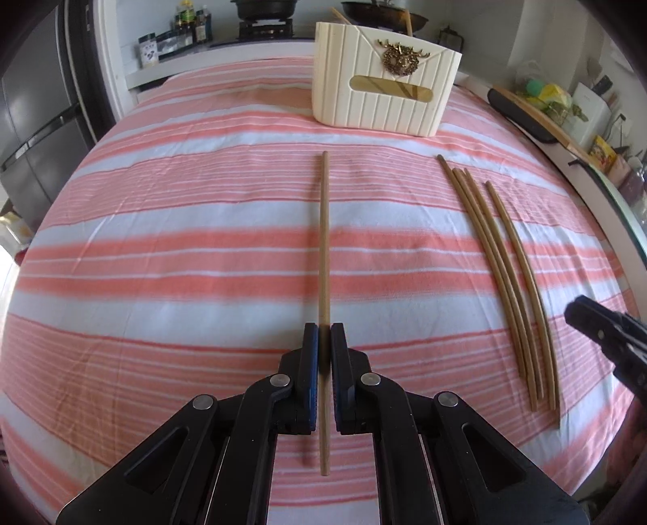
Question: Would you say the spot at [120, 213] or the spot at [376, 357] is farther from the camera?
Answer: The spot at [120, 213].

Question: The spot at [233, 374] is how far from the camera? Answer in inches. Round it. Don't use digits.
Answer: Four inches.

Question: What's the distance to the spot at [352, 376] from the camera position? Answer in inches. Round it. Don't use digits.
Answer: Three inches.

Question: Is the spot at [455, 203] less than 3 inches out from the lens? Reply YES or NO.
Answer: NO.

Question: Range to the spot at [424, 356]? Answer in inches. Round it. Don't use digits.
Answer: Five inches.

